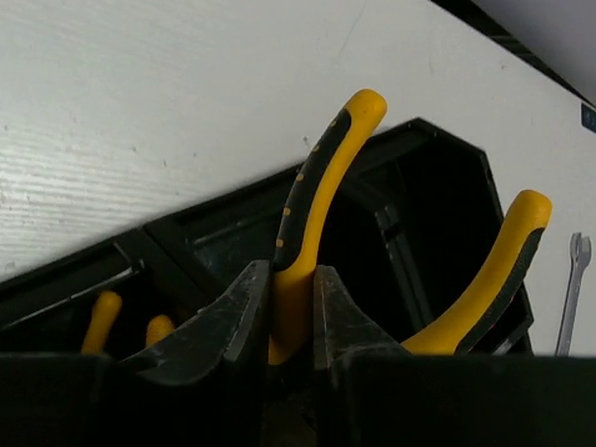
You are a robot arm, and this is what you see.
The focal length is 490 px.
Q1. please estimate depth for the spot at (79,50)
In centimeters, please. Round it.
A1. around 26 centimeters

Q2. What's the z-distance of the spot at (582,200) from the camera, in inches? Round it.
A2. around 25 inches

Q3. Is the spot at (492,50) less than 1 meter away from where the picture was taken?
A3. yes

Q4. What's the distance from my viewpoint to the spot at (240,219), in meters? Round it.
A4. around 0.27 meters

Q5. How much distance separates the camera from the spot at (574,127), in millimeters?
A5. around 639 millimeters

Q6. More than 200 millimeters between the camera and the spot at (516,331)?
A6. yes

